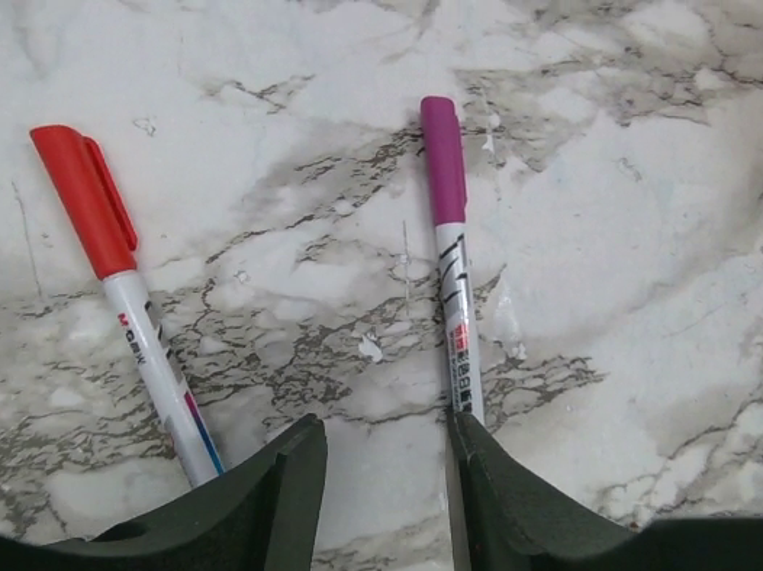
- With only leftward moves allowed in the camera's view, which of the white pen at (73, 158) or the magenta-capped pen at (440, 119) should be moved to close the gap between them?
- the magenta-capped pen
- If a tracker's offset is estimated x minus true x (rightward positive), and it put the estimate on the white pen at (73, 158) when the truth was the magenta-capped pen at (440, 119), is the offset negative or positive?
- negative
